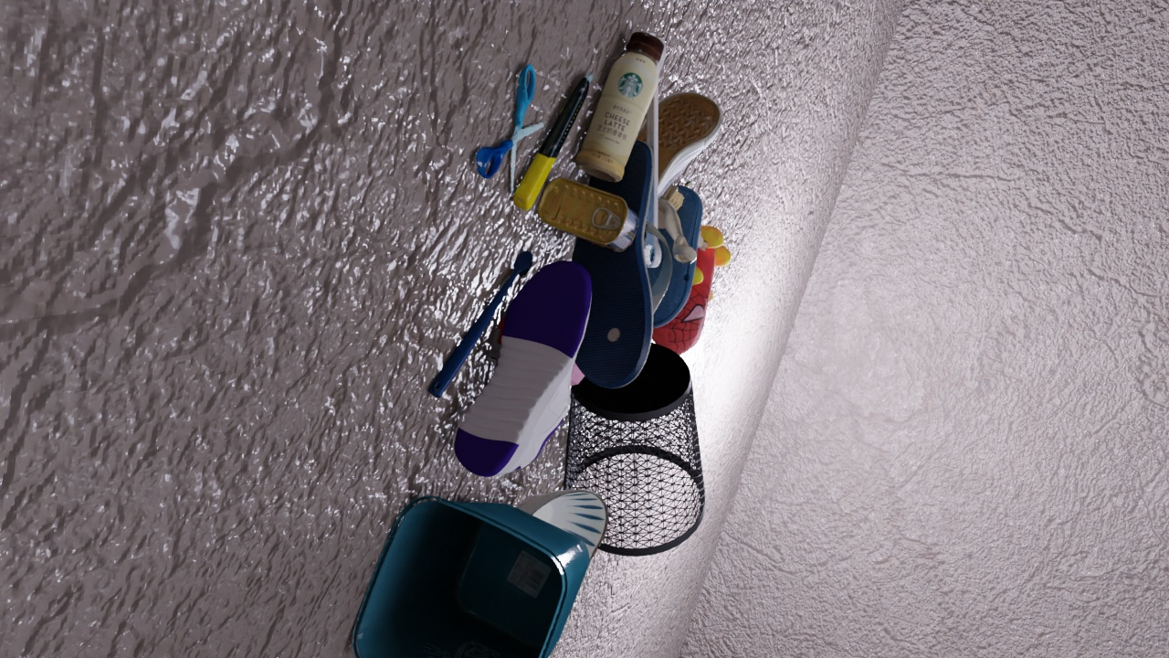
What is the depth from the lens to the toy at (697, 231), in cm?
129.1
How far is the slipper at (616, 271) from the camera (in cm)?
96.0
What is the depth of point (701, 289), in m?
1.319
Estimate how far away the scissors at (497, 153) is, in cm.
79.5
